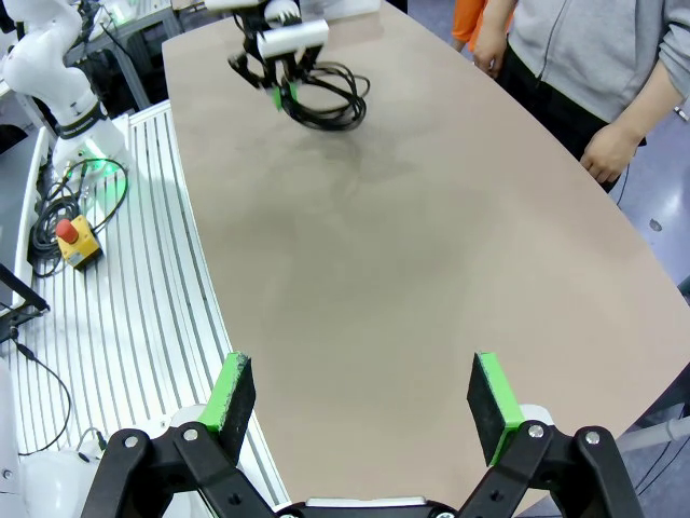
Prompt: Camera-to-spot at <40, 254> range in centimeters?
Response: The depth of the spot at <40, 254> is 68.9 cm.

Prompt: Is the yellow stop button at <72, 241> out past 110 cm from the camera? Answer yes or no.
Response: No.

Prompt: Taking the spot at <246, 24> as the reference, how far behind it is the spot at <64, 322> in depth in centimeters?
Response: The depth offset of the spot at <64, 322> relative to the spot at <246, 24> is 25.6 cm.

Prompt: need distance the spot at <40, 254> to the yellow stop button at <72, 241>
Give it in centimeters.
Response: Measured in 3D, the distance from the spot at <40, 254> to the yellow stop button at <72, 241> is 17.7 cm.

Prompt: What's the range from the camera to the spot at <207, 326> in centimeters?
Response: From the viewpoint of this photo, the spot at <207, 326> is 60.6 cm away.

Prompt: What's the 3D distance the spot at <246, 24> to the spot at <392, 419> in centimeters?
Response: The segment joining the spot at <246, 24> and the spot at <392, 419> has a length of 46.1 cm.

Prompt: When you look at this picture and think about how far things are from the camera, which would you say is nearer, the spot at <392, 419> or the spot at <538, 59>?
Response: Out of the spot at <392, 419> and the spot at <538, 59>, closest to the camera is the spot at <392, 419>.

